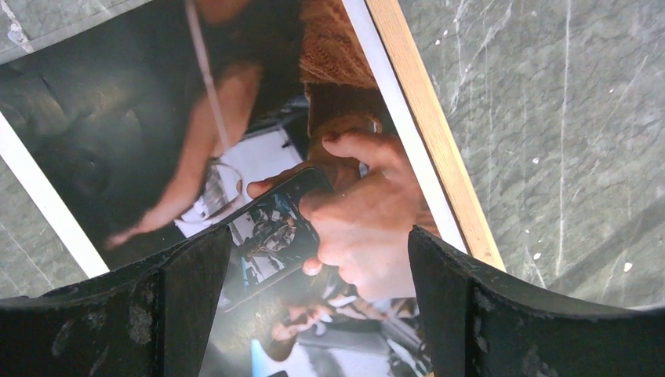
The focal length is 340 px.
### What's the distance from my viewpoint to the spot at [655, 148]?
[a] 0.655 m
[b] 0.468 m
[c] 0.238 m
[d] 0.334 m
d

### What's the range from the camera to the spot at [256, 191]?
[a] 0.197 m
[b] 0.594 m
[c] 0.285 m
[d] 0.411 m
c

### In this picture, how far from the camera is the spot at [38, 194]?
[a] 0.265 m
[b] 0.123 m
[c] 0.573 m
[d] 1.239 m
a

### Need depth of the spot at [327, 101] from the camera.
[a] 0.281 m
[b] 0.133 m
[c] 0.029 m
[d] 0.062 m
a

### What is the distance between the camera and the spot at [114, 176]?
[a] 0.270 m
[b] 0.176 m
a

